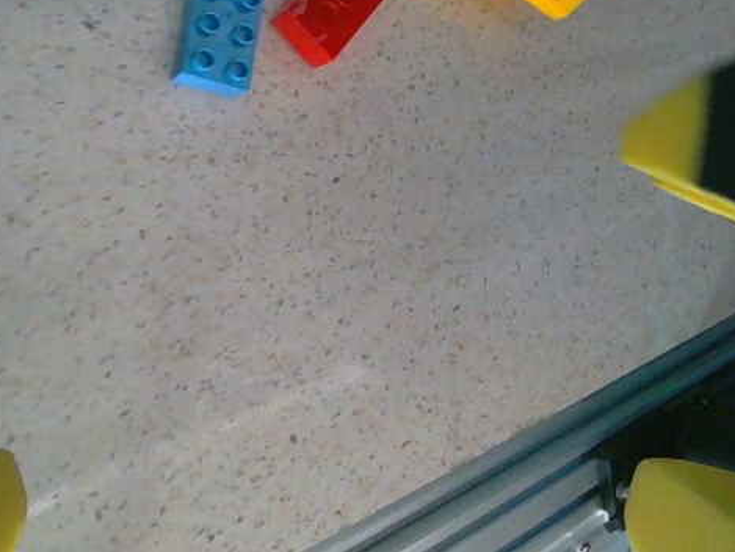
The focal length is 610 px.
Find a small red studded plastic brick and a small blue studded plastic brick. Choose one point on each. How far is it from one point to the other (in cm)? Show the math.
Small red studded plastic brick: pixel (323, 18), depth ~ 28.6 cm
Small blue studded plastic brick: pixel (223, 13), depth ~ 26.6 cm
Offset in the image plane ~ 4.5 cm
Depth offset = 28.6 - 26.6 = 2.0 cm
Distance = sqrt(offset in the image plane**2 + depth offset**2) = sqrt(4.5**2 + 2.0**2) = 4.9 cm
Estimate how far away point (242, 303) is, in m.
0.302
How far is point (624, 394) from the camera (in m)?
0.450
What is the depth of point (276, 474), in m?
0.318
